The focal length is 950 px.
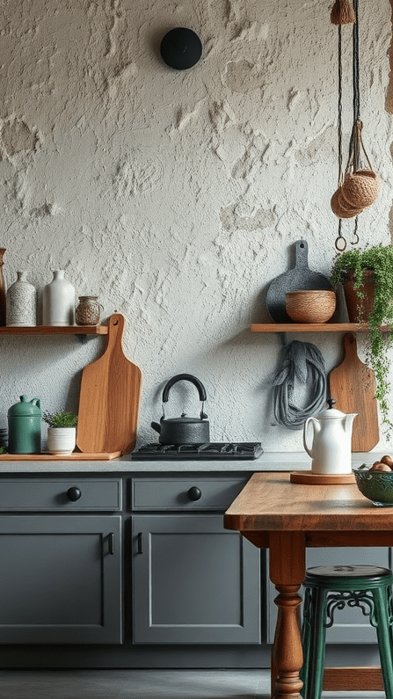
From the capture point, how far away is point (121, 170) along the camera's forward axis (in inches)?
190

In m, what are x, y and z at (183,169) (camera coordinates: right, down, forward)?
(-0.07, -0.91, 4.79)

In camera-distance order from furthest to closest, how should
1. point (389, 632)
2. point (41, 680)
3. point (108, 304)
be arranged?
point (108, 304) → point (41, 680) → point (389, 632)

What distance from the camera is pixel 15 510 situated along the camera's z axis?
165 inches

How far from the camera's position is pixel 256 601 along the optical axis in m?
4.09

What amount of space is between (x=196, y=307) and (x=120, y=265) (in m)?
0.44

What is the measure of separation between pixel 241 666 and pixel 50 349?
180cm

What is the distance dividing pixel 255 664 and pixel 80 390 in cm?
156

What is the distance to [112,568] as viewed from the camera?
4153 mm

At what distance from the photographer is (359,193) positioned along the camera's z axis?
12.0ft

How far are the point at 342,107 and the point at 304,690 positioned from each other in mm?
2799

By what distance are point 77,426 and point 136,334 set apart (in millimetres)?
547

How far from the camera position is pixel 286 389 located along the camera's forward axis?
468 centimetres

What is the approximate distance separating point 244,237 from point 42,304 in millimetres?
1068

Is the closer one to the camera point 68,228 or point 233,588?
point 233,588

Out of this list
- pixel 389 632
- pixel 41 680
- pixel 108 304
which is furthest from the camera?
pixel 108 304

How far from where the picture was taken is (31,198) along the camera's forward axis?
15.9 feet

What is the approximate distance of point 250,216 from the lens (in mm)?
4752

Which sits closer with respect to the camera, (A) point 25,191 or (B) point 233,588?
(B) point 233,588

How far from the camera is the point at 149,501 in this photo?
4166mm

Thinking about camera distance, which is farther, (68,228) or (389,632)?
(68,228)

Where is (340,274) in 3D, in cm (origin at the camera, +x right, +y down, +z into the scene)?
(69, -36, 457)

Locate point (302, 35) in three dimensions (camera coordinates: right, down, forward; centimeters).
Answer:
(53, -157, 475)
